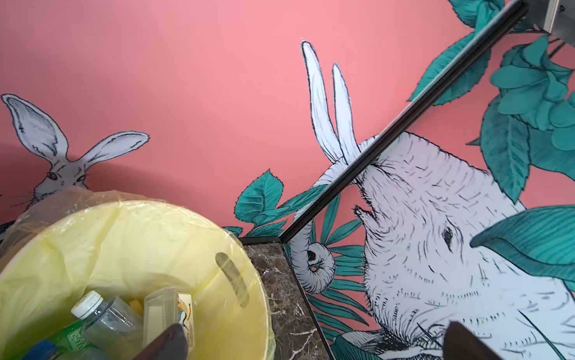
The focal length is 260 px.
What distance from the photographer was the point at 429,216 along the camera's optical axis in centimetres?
68.3

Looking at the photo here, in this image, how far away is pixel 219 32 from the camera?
40.2 centimetres

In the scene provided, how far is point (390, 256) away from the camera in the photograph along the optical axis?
74.1 centimetres

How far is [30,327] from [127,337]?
11.1 cm

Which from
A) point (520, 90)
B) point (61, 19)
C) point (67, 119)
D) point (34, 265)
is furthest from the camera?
point (520, 90)

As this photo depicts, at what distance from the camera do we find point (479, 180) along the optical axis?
614 mm

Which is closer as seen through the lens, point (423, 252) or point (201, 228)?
point (201, 228)

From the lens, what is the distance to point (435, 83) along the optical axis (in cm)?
69.5

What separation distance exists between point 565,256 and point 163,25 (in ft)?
2.717

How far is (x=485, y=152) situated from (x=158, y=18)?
72.1 cm

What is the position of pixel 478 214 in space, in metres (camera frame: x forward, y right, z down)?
(0.606, 0.479, 0.079)

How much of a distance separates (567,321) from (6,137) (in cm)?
100.3

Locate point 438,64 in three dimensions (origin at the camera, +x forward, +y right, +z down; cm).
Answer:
(66.0, 39.9, -28.4)

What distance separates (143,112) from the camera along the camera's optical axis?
44.0 cm

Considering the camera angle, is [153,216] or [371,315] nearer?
[153,216]

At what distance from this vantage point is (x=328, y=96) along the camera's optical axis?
59.0 centimetres

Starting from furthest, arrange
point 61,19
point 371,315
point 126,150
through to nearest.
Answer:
point 371,315
point 126,150
point 61,19

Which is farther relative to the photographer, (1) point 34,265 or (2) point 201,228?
(2) point 201,228

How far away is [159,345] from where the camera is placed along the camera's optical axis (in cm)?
8.3

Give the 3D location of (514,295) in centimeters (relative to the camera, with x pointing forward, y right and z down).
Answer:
(53.7, 51.6, 24.6)

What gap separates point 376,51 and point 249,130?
0.314 meters

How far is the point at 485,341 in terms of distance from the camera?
563mm

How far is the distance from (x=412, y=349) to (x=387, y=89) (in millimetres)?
654
